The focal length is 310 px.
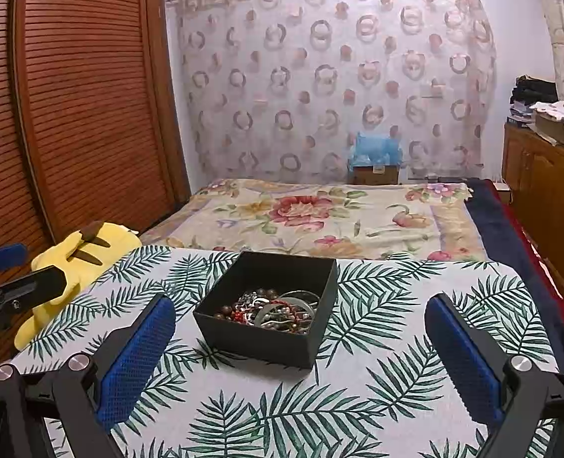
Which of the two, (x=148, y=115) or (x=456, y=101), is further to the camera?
(x=456, y=101)

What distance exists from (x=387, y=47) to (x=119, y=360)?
220.3 centimetres

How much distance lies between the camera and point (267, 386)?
28.3 centimetres

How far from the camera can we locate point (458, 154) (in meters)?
1.871

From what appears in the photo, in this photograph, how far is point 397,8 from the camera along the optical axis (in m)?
1.562

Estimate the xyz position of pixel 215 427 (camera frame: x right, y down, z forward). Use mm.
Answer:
(-65, 188, 243)

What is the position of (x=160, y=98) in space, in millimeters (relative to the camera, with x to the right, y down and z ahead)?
(-611, -637, 1344)

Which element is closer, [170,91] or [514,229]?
[514,229]

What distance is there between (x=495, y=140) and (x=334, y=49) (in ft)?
4.387

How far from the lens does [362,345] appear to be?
31.2 cm

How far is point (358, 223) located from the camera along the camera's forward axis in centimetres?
117.5

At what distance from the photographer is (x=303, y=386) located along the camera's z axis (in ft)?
0.911

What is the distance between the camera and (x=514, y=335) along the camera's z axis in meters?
0.263

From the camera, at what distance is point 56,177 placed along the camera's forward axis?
2.710 ft

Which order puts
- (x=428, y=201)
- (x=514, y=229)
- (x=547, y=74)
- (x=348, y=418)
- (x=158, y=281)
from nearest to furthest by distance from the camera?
(x=348, y=418) → (x=158, y=281) → (x=514, y=229) → (x=428, y=201) → (x=547, y=74)

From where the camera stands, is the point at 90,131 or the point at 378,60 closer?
the point at 90,131

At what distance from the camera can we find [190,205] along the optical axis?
1.443 m

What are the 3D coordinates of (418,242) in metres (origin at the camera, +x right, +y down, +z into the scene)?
(0.463, 0.052, 0.974)

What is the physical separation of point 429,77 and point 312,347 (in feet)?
6.776

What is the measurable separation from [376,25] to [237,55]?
1.027 m

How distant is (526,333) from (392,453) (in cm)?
20.9

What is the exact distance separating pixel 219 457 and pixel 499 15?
253.7 centimetres

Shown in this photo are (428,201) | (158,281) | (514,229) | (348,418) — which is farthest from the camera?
(428,201)
